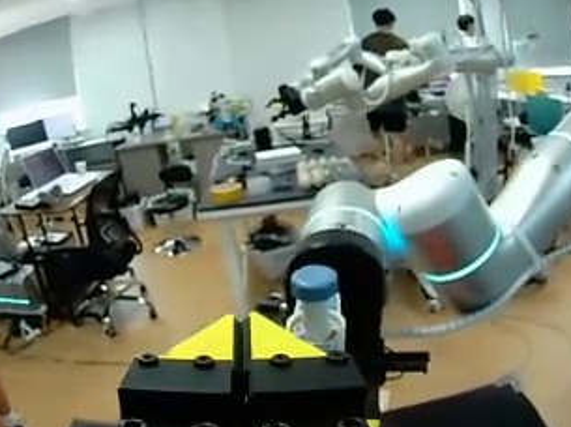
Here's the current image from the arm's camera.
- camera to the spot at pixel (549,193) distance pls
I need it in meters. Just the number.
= 0.386
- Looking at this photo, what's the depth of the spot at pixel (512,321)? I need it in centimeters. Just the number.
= 170.0
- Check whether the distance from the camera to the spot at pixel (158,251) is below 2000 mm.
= no
